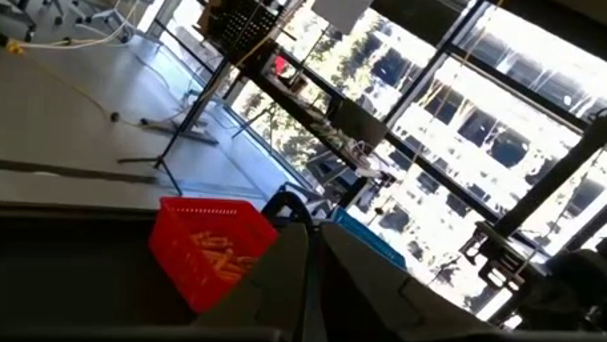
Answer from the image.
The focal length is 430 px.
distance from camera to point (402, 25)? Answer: About 3510 millimeters.
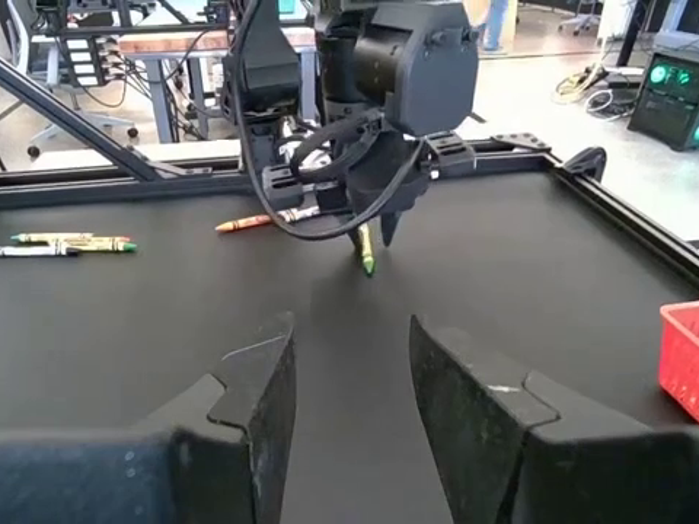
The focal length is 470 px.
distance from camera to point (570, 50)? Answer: About 4545 millimeters.
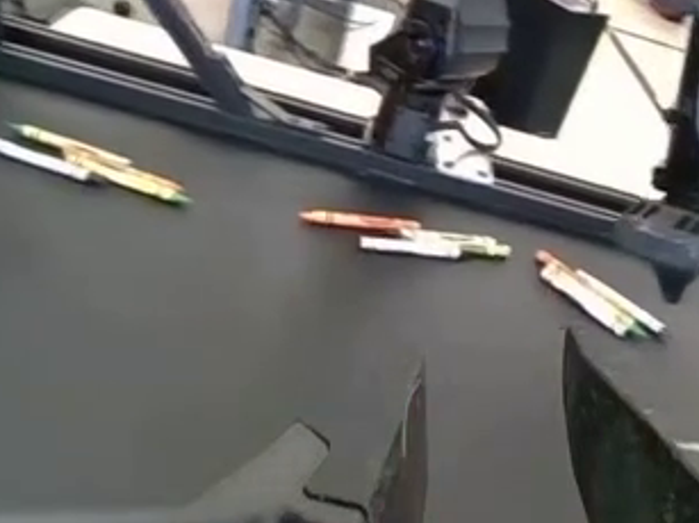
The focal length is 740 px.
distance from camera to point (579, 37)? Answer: About 2477 millimeters.
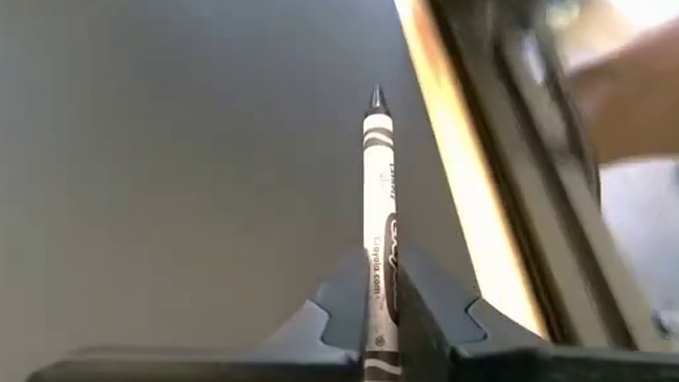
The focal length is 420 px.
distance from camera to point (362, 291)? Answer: About 77 millimeters.
